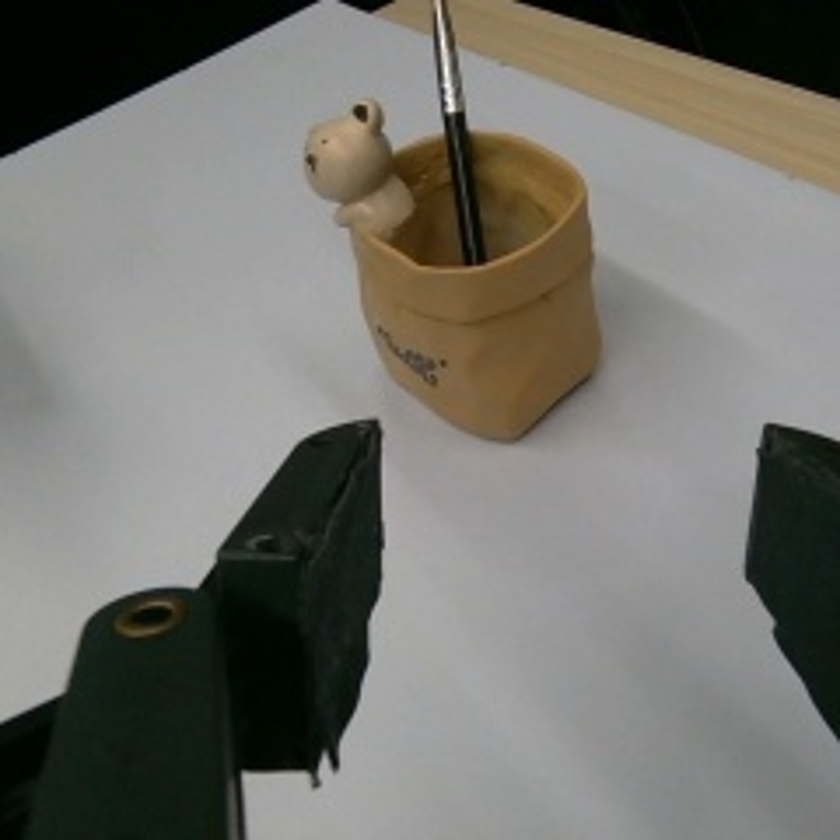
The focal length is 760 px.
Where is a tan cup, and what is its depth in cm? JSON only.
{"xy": [484, 334], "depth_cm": 22.8}
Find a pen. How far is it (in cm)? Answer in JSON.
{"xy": [470, 215], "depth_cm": 25.4}
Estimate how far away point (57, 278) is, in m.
0.388
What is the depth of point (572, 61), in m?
0.491
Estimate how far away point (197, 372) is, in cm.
32.0
